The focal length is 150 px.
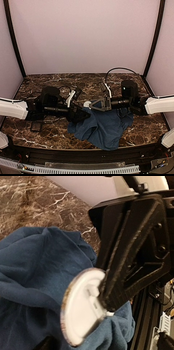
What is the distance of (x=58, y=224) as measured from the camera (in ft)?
1.407

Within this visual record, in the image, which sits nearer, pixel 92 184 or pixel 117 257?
pixel 117 257

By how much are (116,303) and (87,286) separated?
2.3 cm

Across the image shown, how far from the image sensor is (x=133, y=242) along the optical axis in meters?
0.086

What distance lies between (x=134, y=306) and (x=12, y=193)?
51.7 centimetres

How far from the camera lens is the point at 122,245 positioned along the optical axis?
8.7cm

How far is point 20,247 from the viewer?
0.706 feet

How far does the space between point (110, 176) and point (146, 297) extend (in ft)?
1.273

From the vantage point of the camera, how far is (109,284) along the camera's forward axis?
78 mm

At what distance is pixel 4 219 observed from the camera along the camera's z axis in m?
0.344

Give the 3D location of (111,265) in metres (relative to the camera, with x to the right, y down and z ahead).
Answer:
(0.014, 0.001, 0.084)

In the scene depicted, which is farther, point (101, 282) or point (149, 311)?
point (149, 311)

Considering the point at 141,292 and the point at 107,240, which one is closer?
the point at 107,240

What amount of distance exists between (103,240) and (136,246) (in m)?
0.023

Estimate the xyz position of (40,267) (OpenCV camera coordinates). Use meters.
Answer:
(-0.081, 0.008, 0.250)

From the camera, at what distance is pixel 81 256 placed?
0.298m

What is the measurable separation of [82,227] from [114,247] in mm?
397

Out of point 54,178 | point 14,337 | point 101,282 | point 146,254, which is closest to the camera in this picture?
point 101,282

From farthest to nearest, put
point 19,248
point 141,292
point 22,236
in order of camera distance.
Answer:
point 141,292 → point 22,236 → point 19,248

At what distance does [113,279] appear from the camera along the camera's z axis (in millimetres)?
79

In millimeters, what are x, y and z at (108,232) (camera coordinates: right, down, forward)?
(14, -21, 100)

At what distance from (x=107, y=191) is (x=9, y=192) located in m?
0.378

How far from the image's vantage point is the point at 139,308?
37.2 cm
